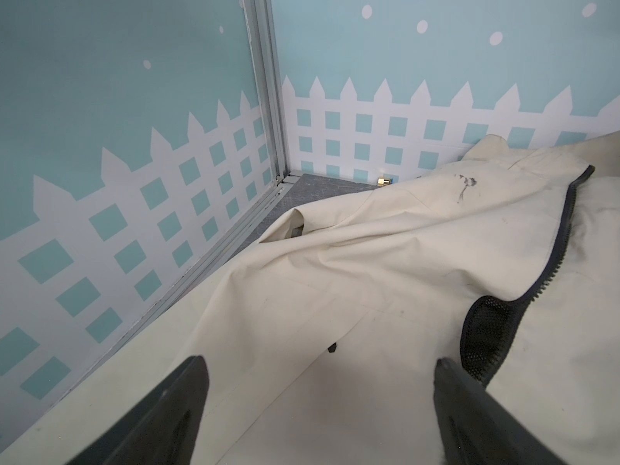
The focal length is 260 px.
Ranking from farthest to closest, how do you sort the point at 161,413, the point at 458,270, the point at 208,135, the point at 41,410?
1. the point at 208,135
2. the point at 41,410
3. the point at 458,270
4. the point at 161,413

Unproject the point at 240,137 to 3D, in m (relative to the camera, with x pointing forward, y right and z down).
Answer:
(0.457, -0.121, -0.157)

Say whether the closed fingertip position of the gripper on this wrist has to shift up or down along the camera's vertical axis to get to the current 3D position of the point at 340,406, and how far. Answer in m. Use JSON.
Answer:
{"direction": "down", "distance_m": 0.074}

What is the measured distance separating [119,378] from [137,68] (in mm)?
295

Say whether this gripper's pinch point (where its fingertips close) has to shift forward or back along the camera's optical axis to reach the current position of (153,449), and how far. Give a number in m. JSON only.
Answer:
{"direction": "back", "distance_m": 0.025}

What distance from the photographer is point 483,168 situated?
285 mm

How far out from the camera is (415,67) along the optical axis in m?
0.38

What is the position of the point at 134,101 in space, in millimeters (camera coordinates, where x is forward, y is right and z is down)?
(289, -193, -136)

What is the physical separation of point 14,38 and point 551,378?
0.46 meters

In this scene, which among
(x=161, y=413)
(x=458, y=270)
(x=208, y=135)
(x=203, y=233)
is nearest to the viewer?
(x=161, y=413)

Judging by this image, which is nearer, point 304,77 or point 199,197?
point 199,197

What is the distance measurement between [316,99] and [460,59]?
23.2cm

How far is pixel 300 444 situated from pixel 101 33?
0.38 metres

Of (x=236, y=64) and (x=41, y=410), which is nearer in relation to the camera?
(x=41, y=410)

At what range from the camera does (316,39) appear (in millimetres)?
417

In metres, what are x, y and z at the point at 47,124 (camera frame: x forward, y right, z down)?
(0.229, -0.227, -0.088)

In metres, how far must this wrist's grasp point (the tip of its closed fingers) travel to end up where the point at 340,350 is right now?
0.13

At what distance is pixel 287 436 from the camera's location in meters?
0.18

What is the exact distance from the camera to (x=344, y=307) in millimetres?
218

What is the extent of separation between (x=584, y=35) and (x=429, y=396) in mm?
427

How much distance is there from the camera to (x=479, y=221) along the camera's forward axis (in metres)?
0.21

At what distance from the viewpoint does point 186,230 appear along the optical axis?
39.1 cm

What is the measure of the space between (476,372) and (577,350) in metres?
0.07

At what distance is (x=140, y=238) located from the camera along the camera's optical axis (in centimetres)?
32.9

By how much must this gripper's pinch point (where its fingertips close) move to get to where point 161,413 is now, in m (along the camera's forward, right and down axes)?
(-0.023, -0.043, -0.002)

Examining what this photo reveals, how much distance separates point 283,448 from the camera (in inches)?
7.14

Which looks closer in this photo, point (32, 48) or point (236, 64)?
point (32, 48)
